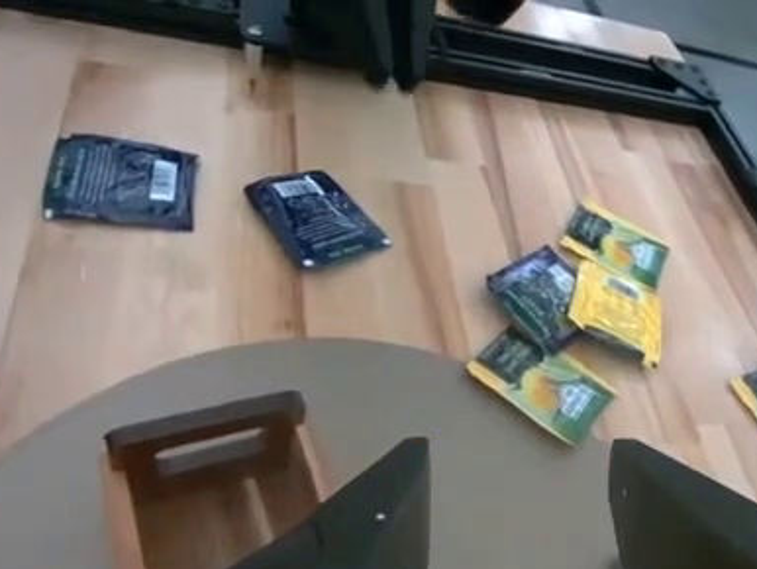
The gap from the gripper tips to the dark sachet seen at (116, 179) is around 34.9 cm.
